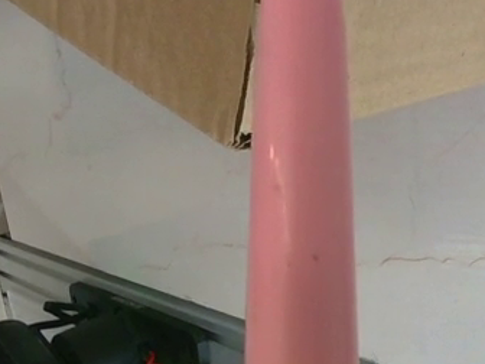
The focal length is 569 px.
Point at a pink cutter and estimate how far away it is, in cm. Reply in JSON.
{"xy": [299, 227], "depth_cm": 6.2}
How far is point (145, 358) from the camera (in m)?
0.47
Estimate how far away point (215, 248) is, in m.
0.39
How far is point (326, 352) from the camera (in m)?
0.06
